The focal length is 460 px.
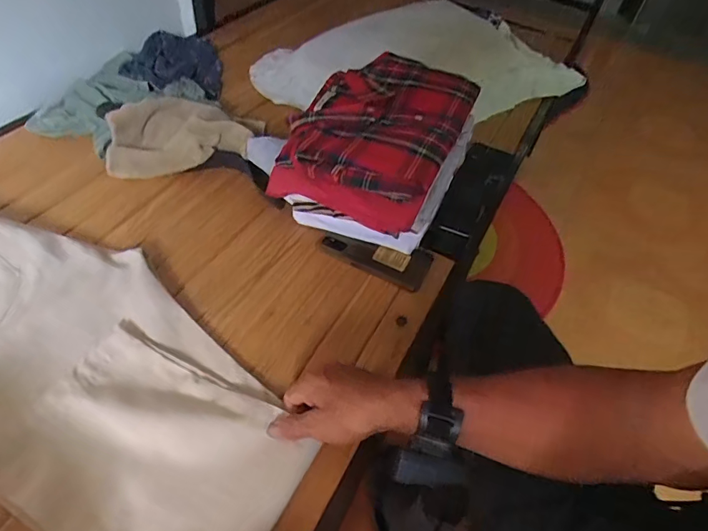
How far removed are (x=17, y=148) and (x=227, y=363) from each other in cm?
55.3

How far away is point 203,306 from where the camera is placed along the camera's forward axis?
0.601 metres

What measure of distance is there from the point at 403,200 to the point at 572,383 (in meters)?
0.301

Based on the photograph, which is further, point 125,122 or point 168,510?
point 125,122

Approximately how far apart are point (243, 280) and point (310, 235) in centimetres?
12.0

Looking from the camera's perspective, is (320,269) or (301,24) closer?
(320,269)

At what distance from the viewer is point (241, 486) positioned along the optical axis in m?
0.445

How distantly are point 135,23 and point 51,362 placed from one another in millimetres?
888

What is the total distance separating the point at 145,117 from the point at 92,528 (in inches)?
23.16

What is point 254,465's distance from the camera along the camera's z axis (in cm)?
45.6

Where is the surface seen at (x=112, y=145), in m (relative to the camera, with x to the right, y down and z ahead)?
(-0.377, -0.187, 0.719)

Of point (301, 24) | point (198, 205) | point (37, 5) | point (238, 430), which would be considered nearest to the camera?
point (238, 430)

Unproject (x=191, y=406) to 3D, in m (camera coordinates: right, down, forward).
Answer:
(-0.173, 0.151, 0.492)

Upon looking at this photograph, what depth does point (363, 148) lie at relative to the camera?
60.5cm

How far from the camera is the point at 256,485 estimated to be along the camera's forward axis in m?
0.444

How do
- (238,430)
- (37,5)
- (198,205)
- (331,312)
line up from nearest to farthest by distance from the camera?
1. (238,430)
2. (331,312)
3. (198,205)
4. (37,5)

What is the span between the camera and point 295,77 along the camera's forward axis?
0.953 m

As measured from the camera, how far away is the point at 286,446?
18.33 inches

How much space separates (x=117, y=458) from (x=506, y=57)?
40.84 inches

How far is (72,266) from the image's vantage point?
593 mm

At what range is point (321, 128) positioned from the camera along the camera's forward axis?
66.2 centimetres

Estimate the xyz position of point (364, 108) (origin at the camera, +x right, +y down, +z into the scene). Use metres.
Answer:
(0.016, -0.231, 0.680)
